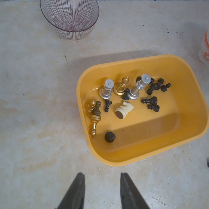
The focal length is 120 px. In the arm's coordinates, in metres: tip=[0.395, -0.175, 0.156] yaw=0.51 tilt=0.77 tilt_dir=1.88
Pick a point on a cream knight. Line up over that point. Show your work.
Cream knight: pixel (124, 109)
Going straight down, the gripper lands at: (85, 157)
Error right in the picture ≈ 0.079 m
Error up in the picture ≈ 0.090 m
Picture right, in the arm's axes = (cos(yaw), sin(yaw)) = (cos(0.51), sin(0.51)) = (0.873, 0.488)
Picture up, in the arm's axes = (-sin(yaw), cos(yaw)) = (-0.488, 0.873)
Move = error right × picture right + error up × picture up = 0.079 × (0.873, 0.488) + 0.090 × (-0.488, 0.873) = (0.025, 0.117) m
New position = tip + move = (0.395, -0.175) + (0.025, 0.117) = (0.420, -0.058) m
Length of the move = √(0.025² + 0.117²) = 0.120 m
Already lined up (within 0.02 m)? 0.120 ≥ 0.02, so no
